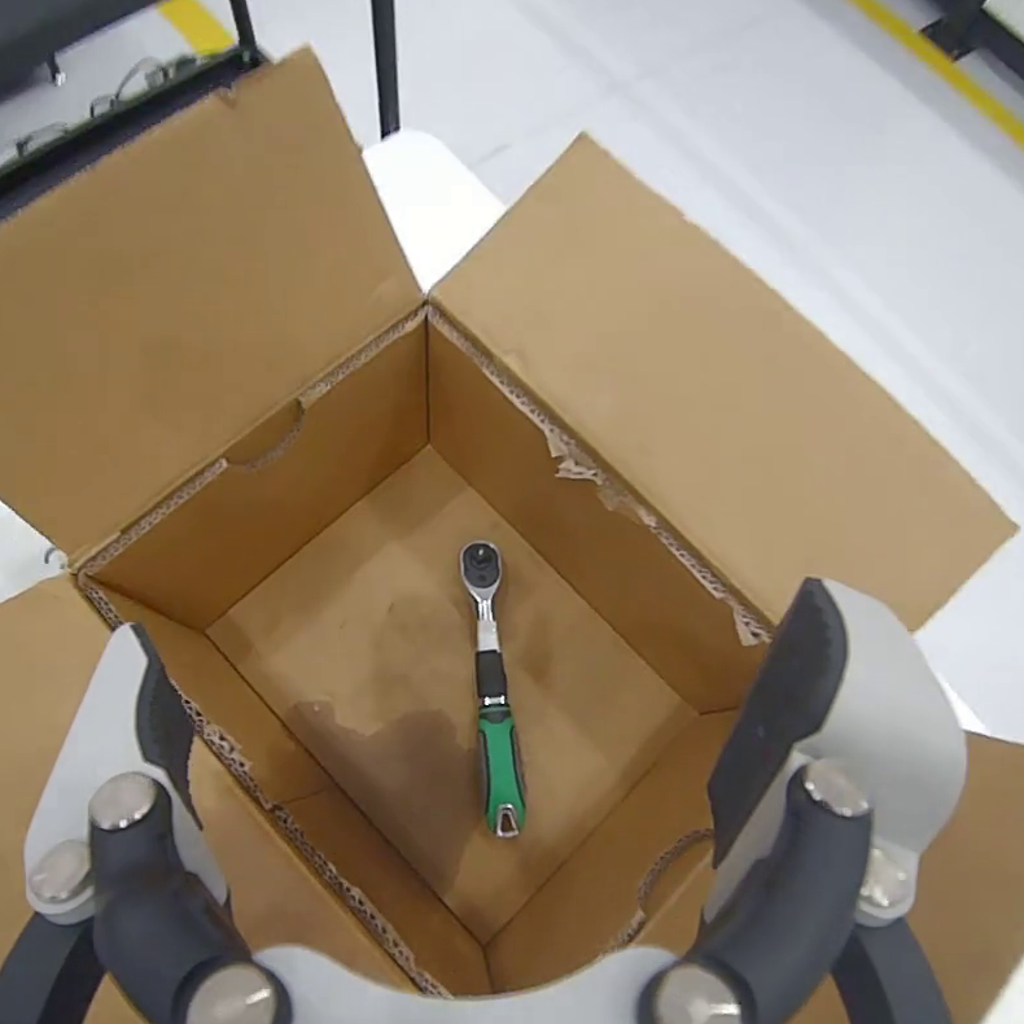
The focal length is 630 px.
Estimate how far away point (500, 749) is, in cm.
40.9
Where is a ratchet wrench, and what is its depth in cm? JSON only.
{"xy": [495, 705], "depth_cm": 41.8}
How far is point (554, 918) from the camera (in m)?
0.352
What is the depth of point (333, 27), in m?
1.328
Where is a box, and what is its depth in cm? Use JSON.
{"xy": [70, 329], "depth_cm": 25.1}
